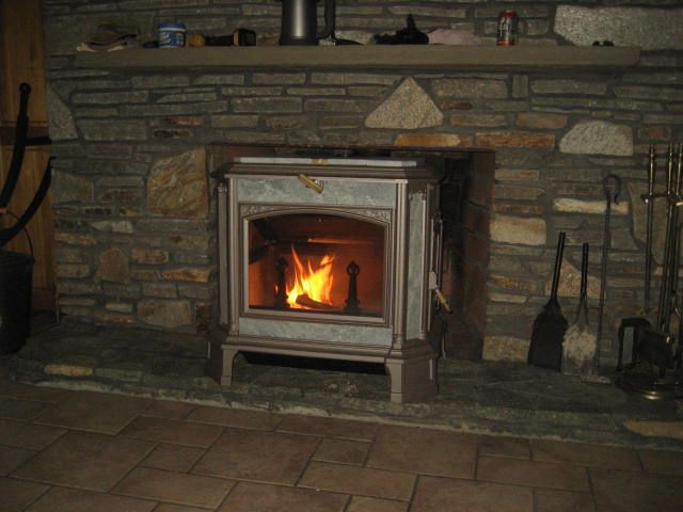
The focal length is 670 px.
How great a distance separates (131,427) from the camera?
8.48 ft

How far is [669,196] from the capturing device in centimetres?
267

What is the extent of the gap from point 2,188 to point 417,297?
2.44m

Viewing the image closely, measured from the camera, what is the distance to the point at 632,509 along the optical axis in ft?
6.81

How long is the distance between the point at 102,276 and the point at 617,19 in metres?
2.64

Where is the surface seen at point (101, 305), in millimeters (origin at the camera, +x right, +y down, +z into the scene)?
(-1217, 252, 3400)

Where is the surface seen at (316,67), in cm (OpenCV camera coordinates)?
(-11, -81, 286)

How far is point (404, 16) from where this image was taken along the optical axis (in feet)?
9.44

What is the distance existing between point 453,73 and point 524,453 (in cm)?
157

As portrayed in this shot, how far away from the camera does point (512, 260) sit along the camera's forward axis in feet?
9.73

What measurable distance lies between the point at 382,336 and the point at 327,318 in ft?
0.77

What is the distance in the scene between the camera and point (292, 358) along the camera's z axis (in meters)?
2.89

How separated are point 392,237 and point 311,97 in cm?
80

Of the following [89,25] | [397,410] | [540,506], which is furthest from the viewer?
[89,25]

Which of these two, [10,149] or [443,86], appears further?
[10,149]

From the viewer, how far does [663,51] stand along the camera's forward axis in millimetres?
2746

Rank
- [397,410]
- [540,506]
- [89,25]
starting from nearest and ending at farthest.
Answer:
[540,506], [397,410], [89,25]

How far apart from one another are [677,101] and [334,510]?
2.13 meters

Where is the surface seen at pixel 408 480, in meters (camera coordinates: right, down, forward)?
(0.22, 0.75, 2.22)

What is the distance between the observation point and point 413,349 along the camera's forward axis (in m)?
2.66

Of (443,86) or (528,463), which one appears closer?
(528,463)

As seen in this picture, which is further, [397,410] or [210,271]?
[210,271]

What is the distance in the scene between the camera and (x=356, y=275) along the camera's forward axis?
2.76 meters
